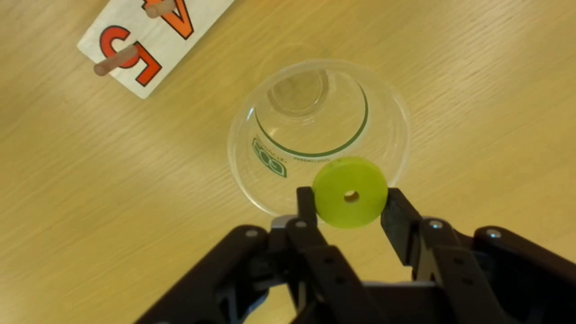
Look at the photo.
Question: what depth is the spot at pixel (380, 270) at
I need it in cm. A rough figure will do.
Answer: 38

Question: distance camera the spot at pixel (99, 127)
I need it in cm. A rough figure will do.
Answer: 26

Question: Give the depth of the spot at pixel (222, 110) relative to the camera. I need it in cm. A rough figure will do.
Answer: 26

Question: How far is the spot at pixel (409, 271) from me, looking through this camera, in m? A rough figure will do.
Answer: 0.38

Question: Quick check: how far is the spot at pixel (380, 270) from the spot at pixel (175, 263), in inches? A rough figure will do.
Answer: 9

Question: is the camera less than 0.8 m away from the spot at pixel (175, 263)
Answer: yes

